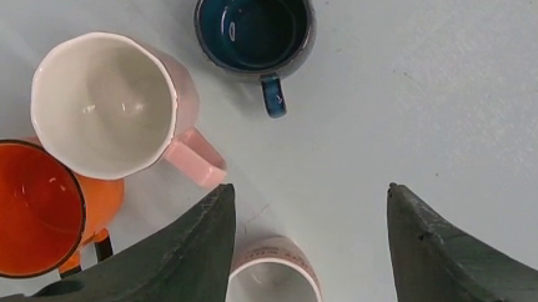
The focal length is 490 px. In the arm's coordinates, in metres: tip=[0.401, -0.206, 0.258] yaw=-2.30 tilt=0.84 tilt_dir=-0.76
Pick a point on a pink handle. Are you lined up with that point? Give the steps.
Pink handle: pixel (190, 152)
Where the gripper would land if lowered straight down: (304, 147)
Error right in the picture ~ -0.069 m
Error up in the picture ~ 0.004 m
Picture right, in the arm's axes = (cos(yaw), sin(yaw)) = (cos(-2.30), sin(-2.30)) = (-0.666, -0.746)
Picture up, in the arm's axes = (-sin(yaw), cos(yaw)) = (0.746, -0.666)
Move = error right * picture right + error up * picture up = -0.069 * (-0.666, -0.746) + 0.004 * (0.746, -0.666) = (0.049, 0.049) m
New position = tip + move = (0.401, -0.206) + (0.049, 0.049) = (0.450, -0.157) m
Length of the move = sqrt(0.049**2 + 0.049**2) = 0.069 m
Lined up (within 0.02 m)? 0.069 >= 0.02, so no
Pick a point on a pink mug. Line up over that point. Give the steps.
Pink mug: pixel (115, 102)
Where the gripper would land if lowered straight down: (304, 147)
Error right in the picture ~ -0.146 m
Error up in the picture ~ 0.037 m
Picture right, in the arm's axes = (cos(yaw), sin(yaw)) = (cos(-2.30), sin(-2.30)) = (-0.666, -0.746)
Picture up, in the arm's axes = (-sin(yaw), cos(yaw)) = (0.746, -0.666)
Move = error right * picture right + error up * picture up = -0.146 * (-0.666, -0.746) + 0.037 * (0.746, -0.666) = (0.125, 0.084) m
New position = tip + move = (0.401, -0.206) + (0.125, 0.084) = (0.526, -0.122) m
Length of the move = sqrt(0.125**2 + 0.084**2) = 0.151 m
Lined up before the move (within 0.02 m)? 0.151 >= 0.02, so no
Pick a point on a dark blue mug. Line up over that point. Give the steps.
Dark blue mug: pixel (254, 14)
Where the gripper would land if lowered straight down: (304, 147)
Error right in the picture ~ -0.039 m
Error up in the picture ~ 0.105 m
Picture right, in the arm's axes = (cos(yaw), sin(yaw)) = (cos(-2.30), sin(-2.30)) = (-0.666, -0.746)
Picture up, in the arm's axes = (-sin(yaw), cos(yaw)) = (0.746, -0.666)
Move = error right * picture right + error up * picture up = -0.039 * (-0.666, -0.746) + 0.105 * (0.746, -0.666) = (0.104, -0.041) m
New position = tip + move = (0.401, -0.206) + (0.104, -0.041) = (0.505, -0.247) m
Length of the move = sqrt(0.104**2 + (-0.041)**2) = 0.112 m
Lined up before the move (within 0.02 m)? 0.112 >= 0.02, so no
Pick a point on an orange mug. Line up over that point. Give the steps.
Orange mug: pixel (20, 214)
Where the gripper would land if lowered straight down: (304, 147)
Error right in the picture ~ -0.214 m
Error up in the picture ~ -0.047 m
Picture right, in the arm's axes = (cos(yaw), sin(yaw)) = (cos(-2.30), sin(-2.30)) = (-0.666, -0.746)
Picture up, in the arm's axes = (-sin(yaw), cos(yaw)) = (0.746, -0.666)
Move = error right * picture right + error up * picture up = -0.214 * (-0.666, -0.746) + (-0.047) * (0.746, -0.666) = (0.107, 0.191) m
New position = tip + move = (0.401, -0.206) + (0.107, 0.191) = (0.508, -0.015) m
Length of the move = sqrt(0.107**2 + 0.191**2) = 0.219 m
Lined up before the move (within 0.02 m)? 0.219 >= 0.02, so no
